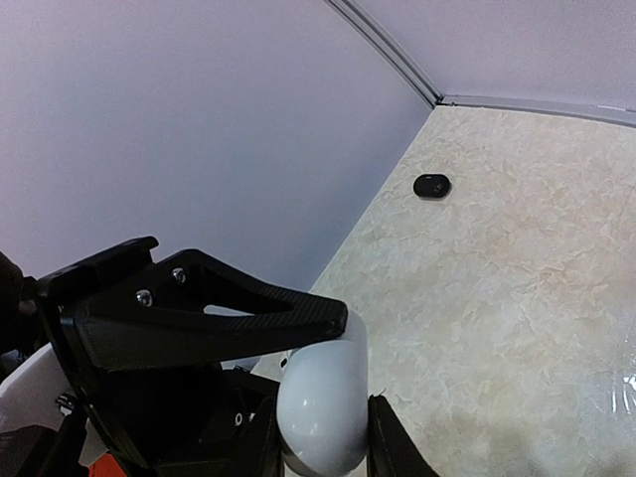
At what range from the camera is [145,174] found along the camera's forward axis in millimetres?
516

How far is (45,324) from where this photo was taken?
3.57 inches

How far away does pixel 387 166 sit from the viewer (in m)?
0.68

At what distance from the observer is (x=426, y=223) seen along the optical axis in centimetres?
49.7

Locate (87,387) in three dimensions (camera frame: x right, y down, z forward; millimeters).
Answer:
(-81, 53, 92)

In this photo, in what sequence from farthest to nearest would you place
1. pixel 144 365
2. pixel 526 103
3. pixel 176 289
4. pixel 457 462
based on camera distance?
pixel 526 103 → pixel 457 462 → pixel 176 289 → pixel 144 365

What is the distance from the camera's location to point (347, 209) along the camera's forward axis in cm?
68.0

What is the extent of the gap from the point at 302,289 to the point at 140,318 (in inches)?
24.47

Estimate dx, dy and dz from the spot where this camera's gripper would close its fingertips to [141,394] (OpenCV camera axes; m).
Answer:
(-0.068, 0.006, 0.013)

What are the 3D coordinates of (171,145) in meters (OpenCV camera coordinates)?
(-0.248, -0.154, 0.518)

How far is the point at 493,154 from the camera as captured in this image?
449 mm

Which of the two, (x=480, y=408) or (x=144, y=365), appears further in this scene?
(x=480, y=408)

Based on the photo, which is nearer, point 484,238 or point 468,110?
point 484,238

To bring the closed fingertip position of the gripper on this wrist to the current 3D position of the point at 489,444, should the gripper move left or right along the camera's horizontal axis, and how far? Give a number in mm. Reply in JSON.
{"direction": "right", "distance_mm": 168}

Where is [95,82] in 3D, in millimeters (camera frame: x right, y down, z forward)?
(-366, -252, 432)

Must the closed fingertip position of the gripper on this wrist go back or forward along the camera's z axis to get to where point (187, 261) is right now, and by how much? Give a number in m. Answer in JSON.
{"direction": "forward", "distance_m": 0.034}

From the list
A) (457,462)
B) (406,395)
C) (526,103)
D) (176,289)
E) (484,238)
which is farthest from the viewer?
(526,103)

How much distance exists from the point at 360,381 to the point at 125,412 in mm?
85

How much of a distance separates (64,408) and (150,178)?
1.638ft

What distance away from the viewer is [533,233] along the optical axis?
1.138ft

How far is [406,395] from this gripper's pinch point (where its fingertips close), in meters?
0.33

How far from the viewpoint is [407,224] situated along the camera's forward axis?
52.8cm

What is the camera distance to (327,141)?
0.62 meters

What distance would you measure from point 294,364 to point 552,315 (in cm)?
31.7

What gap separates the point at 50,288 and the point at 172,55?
516 millimetres

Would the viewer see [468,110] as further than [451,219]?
Yes
